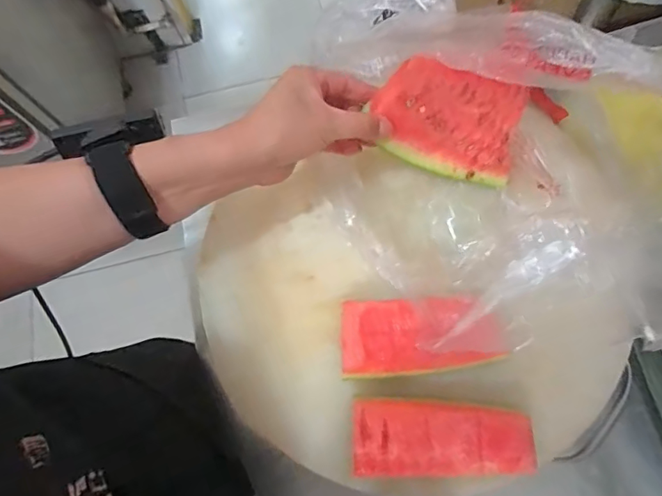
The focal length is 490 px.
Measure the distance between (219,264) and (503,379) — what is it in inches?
10.13

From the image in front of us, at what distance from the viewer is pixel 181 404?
0.415 m

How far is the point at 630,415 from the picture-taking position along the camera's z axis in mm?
476

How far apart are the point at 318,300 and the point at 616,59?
27.5 centimetres

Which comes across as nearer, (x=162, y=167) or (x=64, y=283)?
(x=162, y=167)

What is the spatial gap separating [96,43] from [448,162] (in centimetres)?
153.8

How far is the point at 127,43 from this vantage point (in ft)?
5.238

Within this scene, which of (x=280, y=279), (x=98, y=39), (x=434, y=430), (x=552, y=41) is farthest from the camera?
(x=98, y=39)

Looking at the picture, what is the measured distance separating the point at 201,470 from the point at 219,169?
229 mm

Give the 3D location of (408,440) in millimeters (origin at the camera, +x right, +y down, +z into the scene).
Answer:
(57, 142, 357)

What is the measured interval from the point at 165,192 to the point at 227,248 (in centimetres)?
11.8

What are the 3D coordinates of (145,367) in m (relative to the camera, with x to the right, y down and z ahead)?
(-0.160, 0.104, 0.434)

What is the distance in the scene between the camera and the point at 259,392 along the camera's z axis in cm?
39.6

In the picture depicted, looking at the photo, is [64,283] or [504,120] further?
[64,283]

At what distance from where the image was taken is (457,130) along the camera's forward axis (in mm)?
378

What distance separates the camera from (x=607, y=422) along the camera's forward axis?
1.266 ft

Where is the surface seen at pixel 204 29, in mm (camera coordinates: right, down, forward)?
(-477, -835, 1895)

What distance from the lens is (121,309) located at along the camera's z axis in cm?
57.9

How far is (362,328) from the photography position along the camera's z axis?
0.379m

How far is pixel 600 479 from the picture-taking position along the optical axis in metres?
0.475

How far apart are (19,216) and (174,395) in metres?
0.190

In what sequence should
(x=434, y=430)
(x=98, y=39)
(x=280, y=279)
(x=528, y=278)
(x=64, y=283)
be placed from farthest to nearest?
(x=98, y=39) → (x=64, y=283) → (x=280, y=279) → (x=434, y=430) → (x=528, y=278)

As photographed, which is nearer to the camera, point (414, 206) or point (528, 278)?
point (528, 278)
